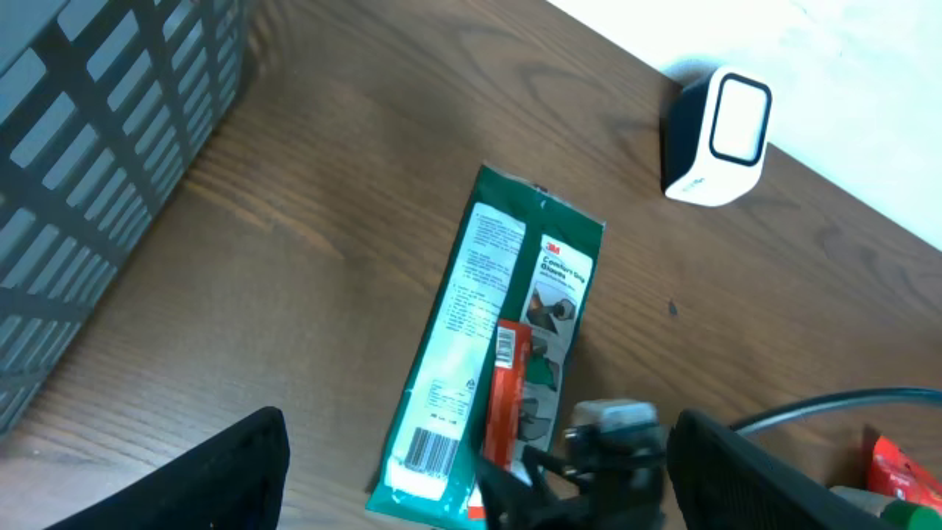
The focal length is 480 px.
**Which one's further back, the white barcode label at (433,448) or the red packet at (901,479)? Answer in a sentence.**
Between the white barcode label at (433,448) and the red packet at (901,479), the object deeper in the scene is the red packet.

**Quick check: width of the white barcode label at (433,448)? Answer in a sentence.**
The true width of the white barcode label at (433,448) is 36 mm.

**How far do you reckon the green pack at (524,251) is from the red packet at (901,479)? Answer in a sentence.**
The Euclidean distance from the green pack at (524,251) to the red packet at (901,479) measures 514 mm.

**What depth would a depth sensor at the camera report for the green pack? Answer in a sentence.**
Looking through the camera, the green pack is about 430 mm away.

